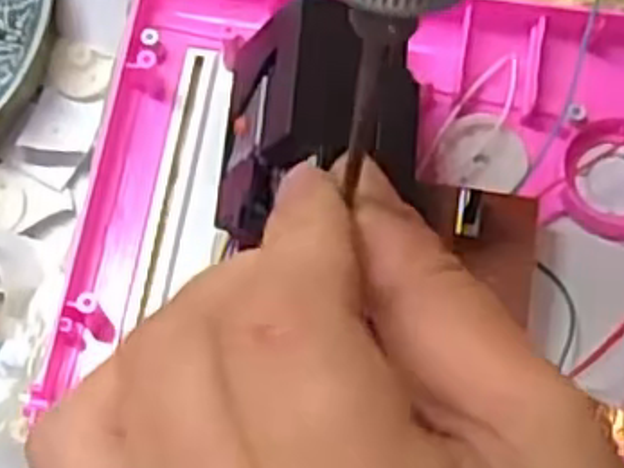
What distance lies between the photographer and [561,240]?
27.5 centimetres

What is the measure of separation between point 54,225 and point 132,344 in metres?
0.151

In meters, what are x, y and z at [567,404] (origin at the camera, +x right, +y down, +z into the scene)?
(0.041, 0.027, 0.172)

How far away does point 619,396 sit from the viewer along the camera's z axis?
0.853 feet

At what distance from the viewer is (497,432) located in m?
0.167

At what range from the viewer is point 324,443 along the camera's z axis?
0.462 feet

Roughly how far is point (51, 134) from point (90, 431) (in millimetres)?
164

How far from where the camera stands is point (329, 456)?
14.0 cm

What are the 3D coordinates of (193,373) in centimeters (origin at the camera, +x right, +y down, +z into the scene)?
(-1.8, 2.1, 15.3)

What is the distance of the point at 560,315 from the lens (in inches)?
10.57

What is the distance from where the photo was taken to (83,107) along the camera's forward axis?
0.313 m

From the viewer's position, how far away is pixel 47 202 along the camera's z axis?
30.3 cm

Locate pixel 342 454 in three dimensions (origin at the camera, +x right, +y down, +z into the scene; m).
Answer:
(0.004, 0.030, 0.140)

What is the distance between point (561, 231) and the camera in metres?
0.275
